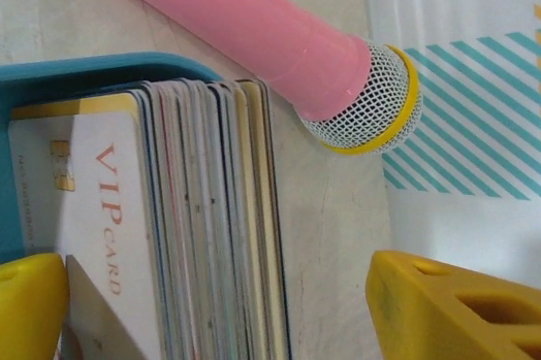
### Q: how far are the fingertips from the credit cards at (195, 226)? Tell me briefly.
Right now, the credit cards at (195, 226) is 20 mm from the gripper tips.

